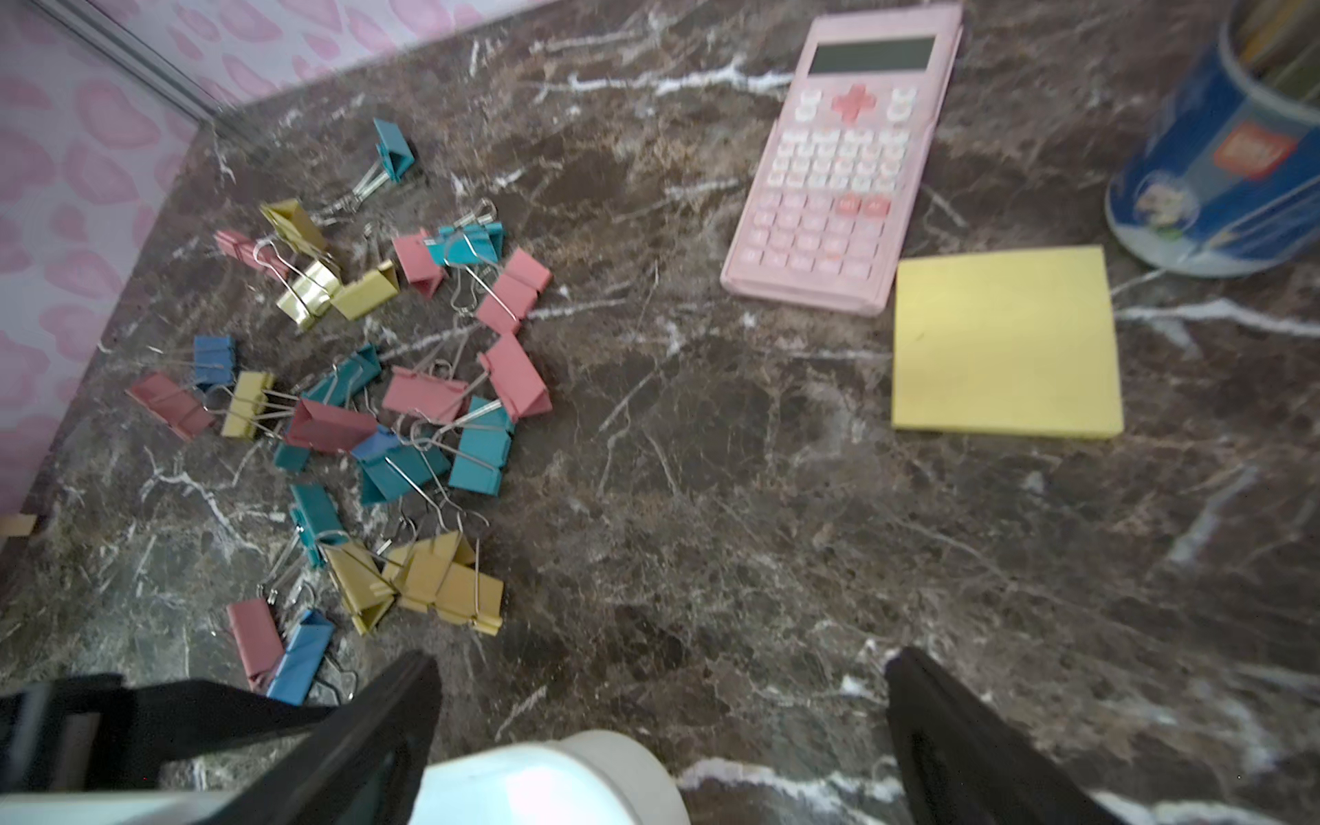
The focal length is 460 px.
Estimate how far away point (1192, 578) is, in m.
0.161
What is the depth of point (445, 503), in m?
0.290
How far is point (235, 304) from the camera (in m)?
0.449
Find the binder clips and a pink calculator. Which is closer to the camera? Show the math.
Binder clips: at (424, 393), depth ≈ 29.0 cm
Pink calculator: at (843, 163), depth ≈ 23.3 cm
Compare the depths: 23.3 < 29.0
Closer to the camera: pink calculator
